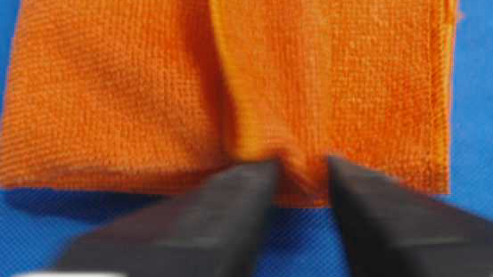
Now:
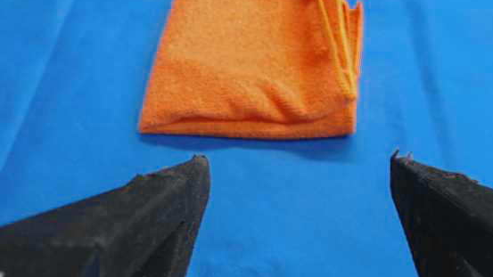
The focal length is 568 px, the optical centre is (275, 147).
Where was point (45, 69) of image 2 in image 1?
out of view
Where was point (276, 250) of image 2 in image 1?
out of view
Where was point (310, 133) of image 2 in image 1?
hidden
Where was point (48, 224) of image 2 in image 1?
on the gripper
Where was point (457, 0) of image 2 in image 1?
out of view
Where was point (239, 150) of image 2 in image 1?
hidden
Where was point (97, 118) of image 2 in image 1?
out of view
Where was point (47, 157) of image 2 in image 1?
out of view
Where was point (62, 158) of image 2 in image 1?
out of view
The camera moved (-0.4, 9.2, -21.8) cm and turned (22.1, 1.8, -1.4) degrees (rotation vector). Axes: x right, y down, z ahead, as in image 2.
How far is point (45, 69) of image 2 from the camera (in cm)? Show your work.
Match in image 1: out of view, so can't triangulate
Depth by eye ≈ 42.5 cm
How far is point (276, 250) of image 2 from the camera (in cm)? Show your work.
Match in image 1: out of view, so can't triangulate
Depth by eye ≈ 32.8 cm
